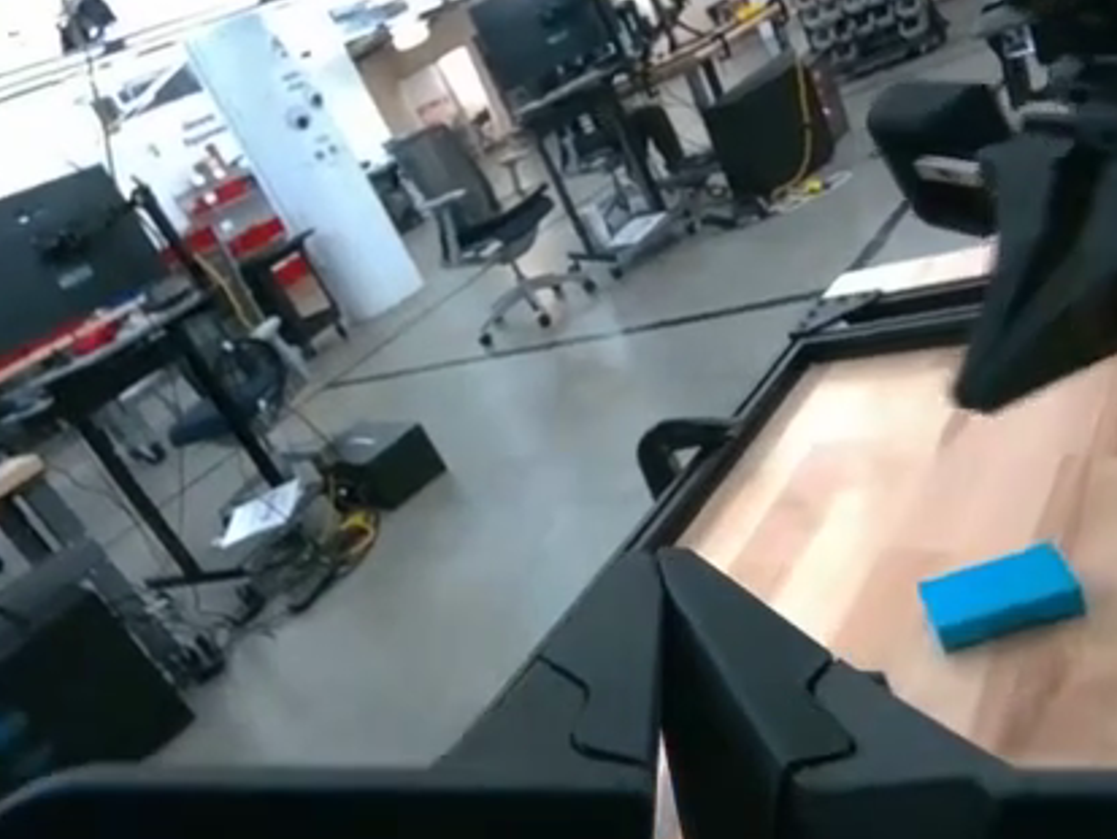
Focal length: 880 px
- longest extent of the teal block located at (1002, 596): 64 mm.
- the teal block located at (1002, 596) width: 34 mm.
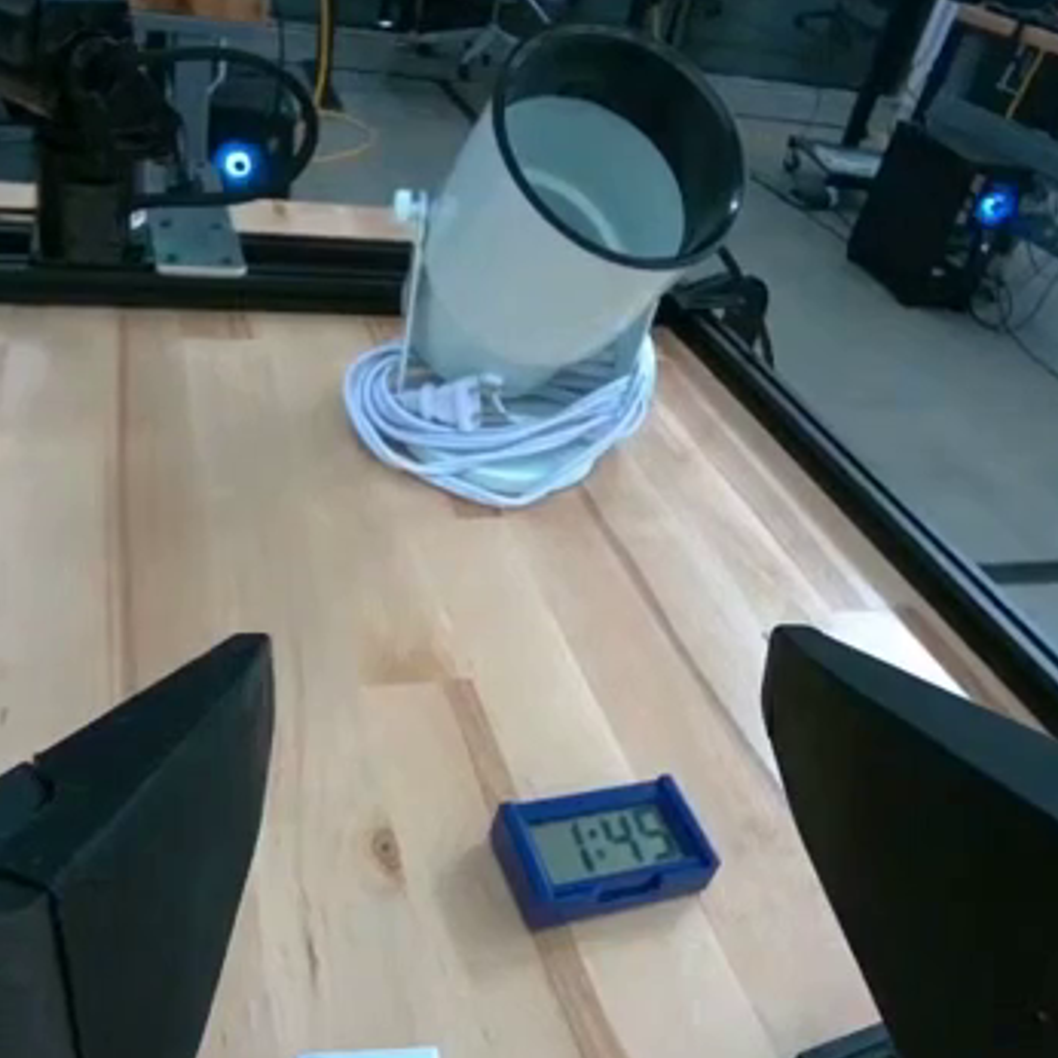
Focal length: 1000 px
- longest extent of the small blue clock located at (606, 848): 63 mm.
- the small blue clock located at (606, 848) width: 37 mm.
